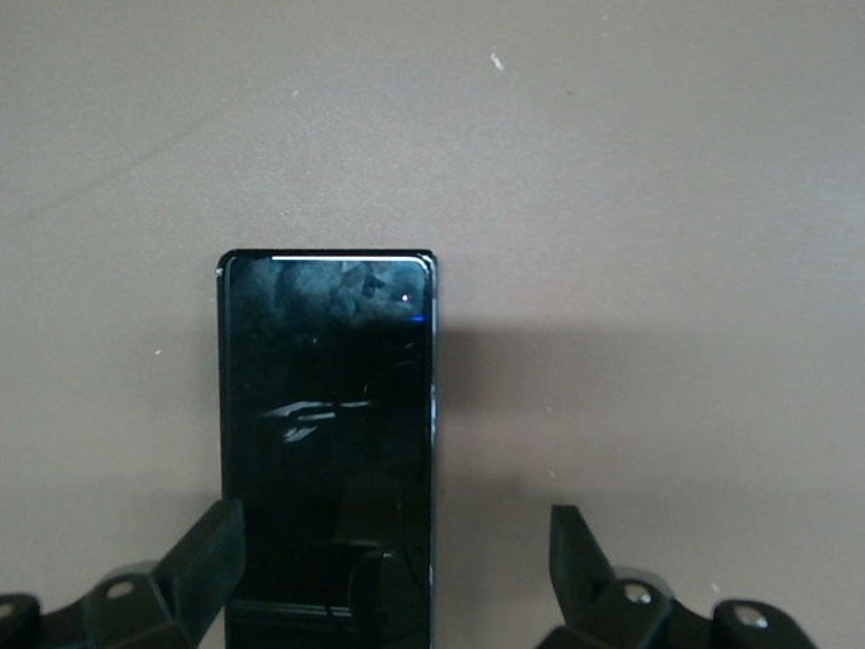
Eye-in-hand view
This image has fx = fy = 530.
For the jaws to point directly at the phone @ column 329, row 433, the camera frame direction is up.
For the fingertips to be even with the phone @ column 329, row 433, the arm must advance 0.01 m.
